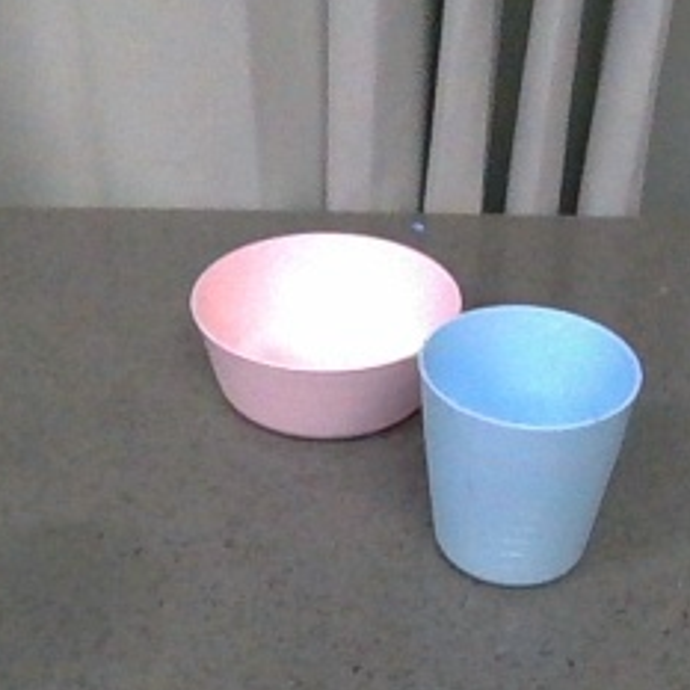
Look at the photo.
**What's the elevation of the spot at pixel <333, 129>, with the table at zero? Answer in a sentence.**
It's 5.4 cm up.

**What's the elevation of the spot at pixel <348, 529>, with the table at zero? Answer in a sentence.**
It's 0.0 cm up.

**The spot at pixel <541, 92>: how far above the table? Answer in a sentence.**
It's 7.5 cm up.

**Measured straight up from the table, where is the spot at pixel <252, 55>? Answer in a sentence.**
It's 9.4 cm up.

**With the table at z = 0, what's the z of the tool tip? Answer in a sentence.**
The drop is 22.7 cm.

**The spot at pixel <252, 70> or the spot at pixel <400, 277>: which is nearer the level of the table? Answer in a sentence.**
The spot at pixel <400, 277> is lower.

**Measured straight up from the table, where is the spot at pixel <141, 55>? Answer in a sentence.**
It's 9.2 cm up.

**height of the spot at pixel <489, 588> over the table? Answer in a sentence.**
It's 0.0 cm up.

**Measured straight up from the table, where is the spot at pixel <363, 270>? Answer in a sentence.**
It's 3.1 cm up.

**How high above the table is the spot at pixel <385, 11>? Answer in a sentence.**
It's 12.3 cm up.

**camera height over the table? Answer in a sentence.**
The camera is at 30.1 cm.

